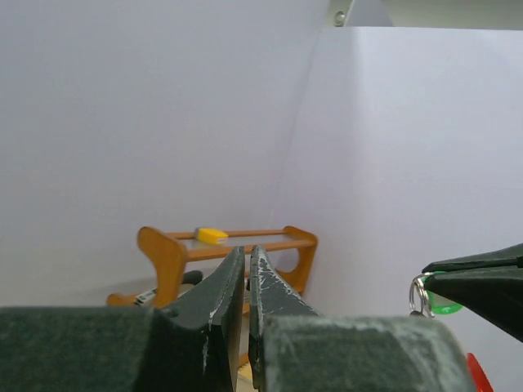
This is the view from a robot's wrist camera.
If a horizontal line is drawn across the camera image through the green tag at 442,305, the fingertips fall above it.
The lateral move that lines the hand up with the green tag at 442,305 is 12.6cm right.
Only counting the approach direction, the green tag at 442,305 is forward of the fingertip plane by 0.6cm.
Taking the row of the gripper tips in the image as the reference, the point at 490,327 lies below it.
